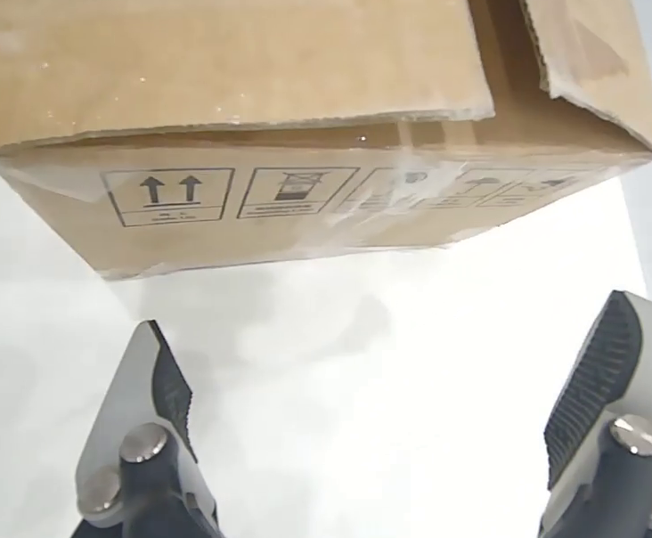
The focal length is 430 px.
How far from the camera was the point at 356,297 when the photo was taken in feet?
0.989

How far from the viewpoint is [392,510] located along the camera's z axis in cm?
28.5

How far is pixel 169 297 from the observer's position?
26.4 cm

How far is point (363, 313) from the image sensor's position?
30.1 centimetres

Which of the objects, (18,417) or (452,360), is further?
(452,360)

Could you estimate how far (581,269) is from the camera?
0.374 metres

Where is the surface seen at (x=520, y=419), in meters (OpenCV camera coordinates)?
(0.154, 0.125, 0.330)

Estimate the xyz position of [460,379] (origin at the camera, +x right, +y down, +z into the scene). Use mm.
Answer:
(99, 87, 317)

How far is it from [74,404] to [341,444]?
14.9 cm

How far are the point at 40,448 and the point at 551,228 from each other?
0.390m

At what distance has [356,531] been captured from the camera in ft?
0.902

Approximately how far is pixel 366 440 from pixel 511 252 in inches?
7.58

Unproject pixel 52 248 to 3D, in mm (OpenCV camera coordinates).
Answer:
(-144, -9, 251)

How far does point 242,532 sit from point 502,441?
196 millimetres

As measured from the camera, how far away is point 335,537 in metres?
0.270

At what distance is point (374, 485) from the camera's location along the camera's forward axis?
0.283 meters

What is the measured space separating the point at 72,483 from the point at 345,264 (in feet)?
0.621

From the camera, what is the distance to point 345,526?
0.896ft

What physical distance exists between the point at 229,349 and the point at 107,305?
0.068m
